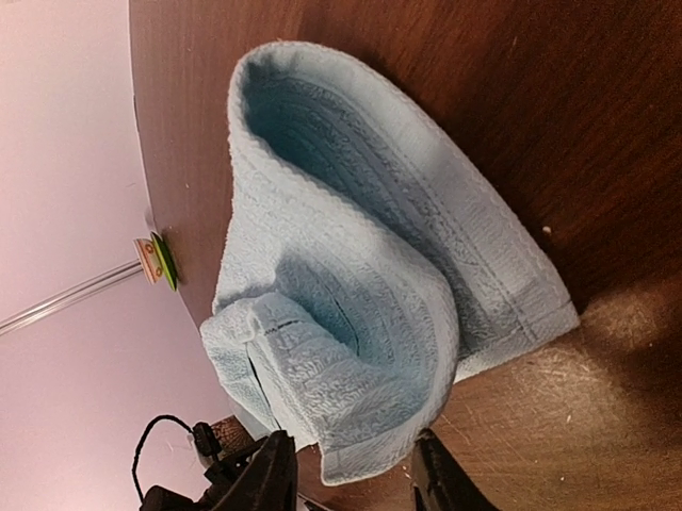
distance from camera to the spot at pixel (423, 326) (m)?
0.107 m.

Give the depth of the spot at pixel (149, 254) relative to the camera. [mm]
708 mm.

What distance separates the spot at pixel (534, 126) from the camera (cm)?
6.8 cm.

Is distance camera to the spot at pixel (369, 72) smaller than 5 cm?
No.

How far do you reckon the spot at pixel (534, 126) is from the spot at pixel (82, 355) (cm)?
104.7 cm.

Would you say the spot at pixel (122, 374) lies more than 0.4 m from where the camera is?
Yes.

